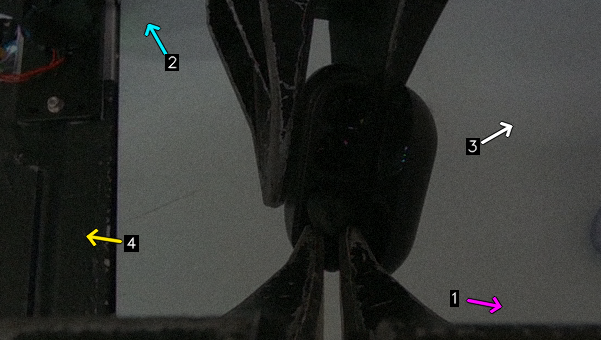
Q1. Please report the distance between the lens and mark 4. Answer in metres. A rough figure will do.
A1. 0.41

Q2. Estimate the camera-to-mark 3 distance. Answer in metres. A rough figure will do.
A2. 0.46

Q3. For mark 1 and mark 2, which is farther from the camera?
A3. mark 2

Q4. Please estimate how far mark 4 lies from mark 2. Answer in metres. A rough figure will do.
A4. 0.22

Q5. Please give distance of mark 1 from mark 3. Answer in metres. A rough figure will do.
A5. 0.18

